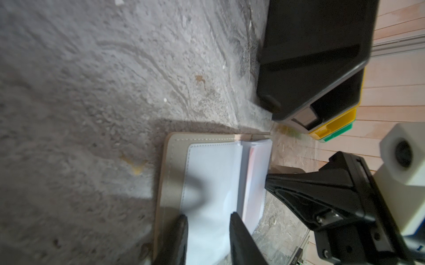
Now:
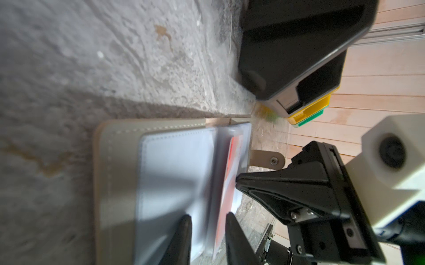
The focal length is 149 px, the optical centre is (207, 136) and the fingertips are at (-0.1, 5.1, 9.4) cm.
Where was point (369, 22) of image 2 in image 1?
[366, 56]
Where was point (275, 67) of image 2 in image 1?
[288, 93]
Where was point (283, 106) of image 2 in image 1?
[301, 124]
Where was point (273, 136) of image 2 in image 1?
[296, 152]
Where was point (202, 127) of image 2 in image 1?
[230, 141]
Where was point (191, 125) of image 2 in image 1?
[221, 139]
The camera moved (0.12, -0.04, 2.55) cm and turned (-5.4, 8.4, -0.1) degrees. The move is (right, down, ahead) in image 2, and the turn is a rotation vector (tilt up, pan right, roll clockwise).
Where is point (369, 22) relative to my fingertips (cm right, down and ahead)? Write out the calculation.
In image 1: (366, 56)
Lens distortion: small
Without the rotation = (366, 56) rotated by (5.4, -8.4, 0.1) degrees = (332, 49)
Parallax in x = 332 - 369 = -37 px
Pixels from centre = 332 - 207 = 125 px
Depth = (focal length * move right - pixels from centre * move ahead) / parallax = (149 * 0.12 - 125 * 2.55) / (-37) = (17.88 - 318.75) / (-37) = -300.87 / (-37) = 8.1 cm
Right of the camera: about 8.9 cm
Down from the camera: about -5.9 cm
Offset = (right, down, depth) - fingertips = (8.9, -5.9, 8.1) - (-0.1, 5.1, 9.4) = (9.0, -11.0, -1.3) cm
Between the fingers? no
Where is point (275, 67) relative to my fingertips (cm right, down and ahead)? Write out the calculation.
In image 1: (288, 93)
Lens distortion: small, but non-square pixels can throw off triangulation
Depth: about 11.1 cm
Right of the camera: about 5.0 cm
Down from the camera: about -4.8 cm
Offset = (right, down, depth) - fingertips = (5.0, -4.8, 11.1) - (-0.1, 5.1, 9.4) = (5.1, -9.9, 1.7) cm
Between the fingers? no
